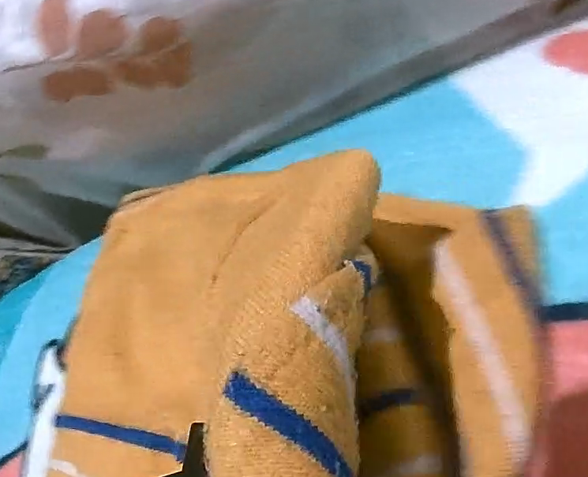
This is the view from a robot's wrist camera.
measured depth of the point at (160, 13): 18.3cm
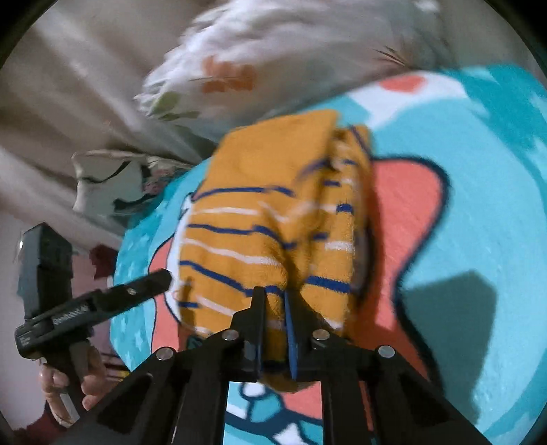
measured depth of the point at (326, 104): 25.9cm
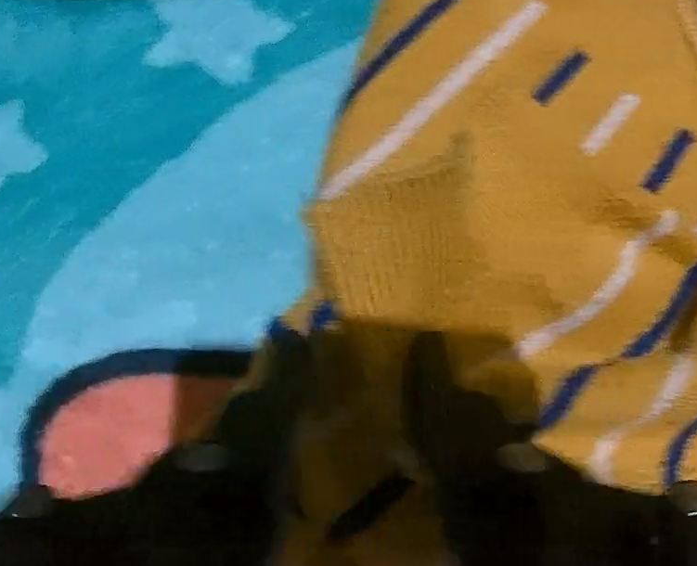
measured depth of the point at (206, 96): 19.3cm
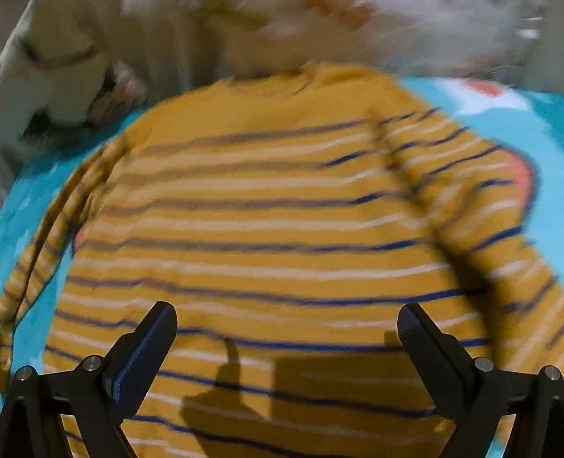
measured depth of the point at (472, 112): 28.2cm
